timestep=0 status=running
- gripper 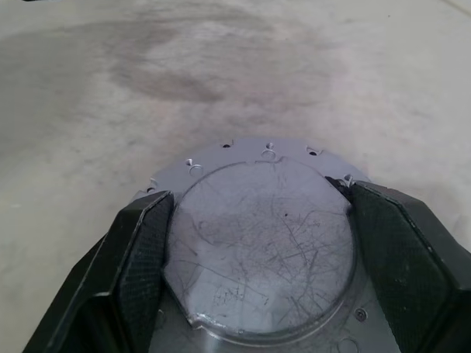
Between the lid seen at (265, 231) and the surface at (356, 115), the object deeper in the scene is the surface at (356, 115).
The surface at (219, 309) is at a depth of 8cm.
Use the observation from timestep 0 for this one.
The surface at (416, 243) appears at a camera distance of 6cm.
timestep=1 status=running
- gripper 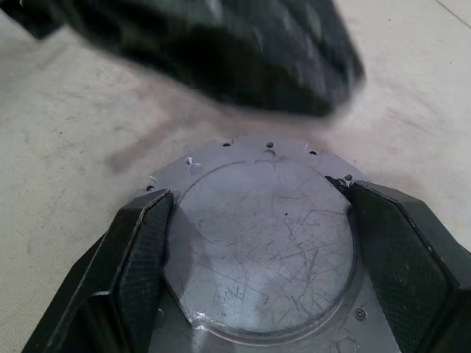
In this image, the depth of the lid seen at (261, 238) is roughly 9cm.
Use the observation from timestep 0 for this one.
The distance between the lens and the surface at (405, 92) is 18cm.
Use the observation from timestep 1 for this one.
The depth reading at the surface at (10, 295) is 11cm.
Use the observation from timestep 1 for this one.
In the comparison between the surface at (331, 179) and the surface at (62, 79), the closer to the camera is the surface at (331, 179).
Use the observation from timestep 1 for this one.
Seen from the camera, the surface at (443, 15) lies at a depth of 22cm.
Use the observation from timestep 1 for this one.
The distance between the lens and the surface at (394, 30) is 21cm.
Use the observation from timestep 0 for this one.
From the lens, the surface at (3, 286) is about 11cm away.
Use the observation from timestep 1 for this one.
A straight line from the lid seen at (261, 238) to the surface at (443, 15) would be 23cm long.
